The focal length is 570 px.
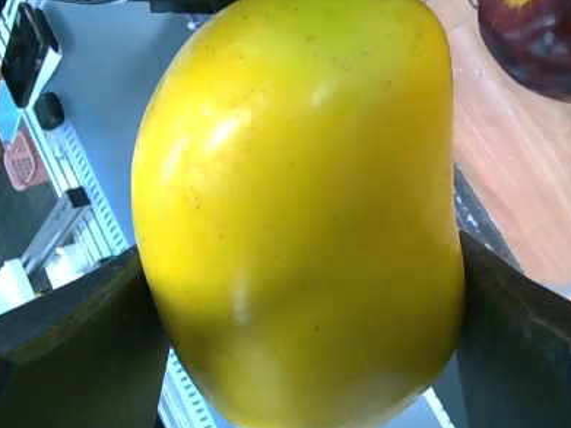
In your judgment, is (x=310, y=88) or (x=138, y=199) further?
(x=138, y=199)

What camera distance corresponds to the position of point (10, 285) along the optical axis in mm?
995

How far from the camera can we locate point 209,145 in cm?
9.0

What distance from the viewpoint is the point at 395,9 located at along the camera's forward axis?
91 mm

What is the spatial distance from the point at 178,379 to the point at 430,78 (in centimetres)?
73.2

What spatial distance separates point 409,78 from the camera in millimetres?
89

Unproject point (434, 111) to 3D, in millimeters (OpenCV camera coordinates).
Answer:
(25, -17, 94)

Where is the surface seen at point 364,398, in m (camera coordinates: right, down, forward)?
(0.015, 0.035, 0.110)

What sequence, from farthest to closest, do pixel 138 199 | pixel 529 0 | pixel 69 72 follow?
pixel 69 72 → pixel 529 0 → pixel 138 199

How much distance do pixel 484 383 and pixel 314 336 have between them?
40mm

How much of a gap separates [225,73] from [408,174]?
0.03 meters

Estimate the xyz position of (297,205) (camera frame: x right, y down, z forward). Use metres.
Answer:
(0.002, -0.001, 0.090)

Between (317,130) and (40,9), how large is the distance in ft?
2.72

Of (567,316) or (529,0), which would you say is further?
(529,0)

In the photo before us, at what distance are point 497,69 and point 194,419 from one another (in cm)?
59.5

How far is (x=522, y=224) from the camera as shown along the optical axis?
0.39 metres

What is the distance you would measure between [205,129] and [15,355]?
0.04m

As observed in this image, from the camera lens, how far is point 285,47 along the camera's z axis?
0.09m

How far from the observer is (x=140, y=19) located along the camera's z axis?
25.13 inches

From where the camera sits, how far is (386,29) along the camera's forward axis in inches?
3.48

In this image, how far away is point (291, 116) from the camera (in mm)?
86

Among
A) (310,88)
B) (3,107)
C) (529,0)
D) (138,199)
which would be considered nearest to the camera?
(310,88)

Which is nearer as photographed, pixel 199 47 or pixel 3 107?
pixel 199 47
